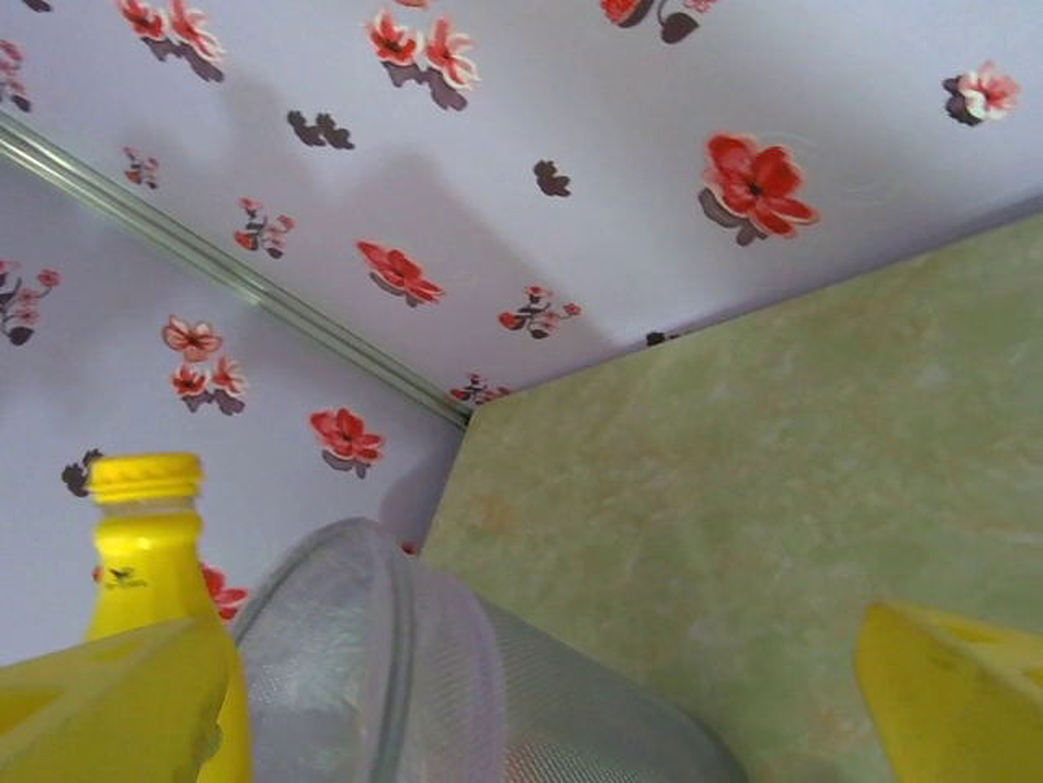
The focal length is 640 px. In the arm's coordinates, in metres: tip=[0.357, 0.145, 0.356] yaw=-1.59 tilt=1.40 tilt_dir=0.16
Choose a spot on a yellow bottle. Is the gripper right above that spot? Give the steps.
Yellow bottle: pixel (144, 563)
Spot straight below the gripper: below the image
Gap right in the image ≈ -0.198 m
Gap up in the image ≈ 0.105 m
Image right, in the arm's axes = (cos(yaw), sin(yaw)) = (cos(-1.59), sin(-1.59)) = (-0.019, -1.000)
Image up, in the arm's axes = (-sin(yaw), cos(yaw)) = (1.000, -0.019)
Move = gap right × image right + gap up × image up = -0.198 × (-0.019, -1.000) + 0.105 × (1.000, -0.019) = (0.109, 0.196) m
Goal = tip + move = (0.357, 0.145) + (0.109, 0.196) = (0.466, 0.341) m
Distance to move = √(0.109² + 0.196²) = 0.224 m
Lined up (within 0.02 m)? 0.224 ≥ 0.02, so no
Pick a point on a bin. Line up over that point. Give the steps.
Bin: pixel (383, 654)
Spot straight below the gripper: below the image
Gap right in the image ≈ -0.140 m
Gap up in the image ≈ 0.074 m
Image right, in the arm's axes = (cos(yaw), sin(yaw)) = (cos(-1.59), sin(-1.59)) = (-0.019, -1.000)
Image up, in the arm's axes = (-sin(yaw), cos(yaw)) = (1.000, -0.019)
Move = gap right × image right + gap up × image up = -0.140 × (-0.019, -1.000) + 0.074 × (1.000, -0.019) = (0.077, 0.139) m
Goal = tip + move = (0.357, 0.145) + (0.077, 0.139) = (0.434, 0.284) m
Distance to move = √(0.077² + 0.139²) = 0.159 m
Lined up to begin with (within 0.02 m)? 0.159 ≥ 0.02, so no
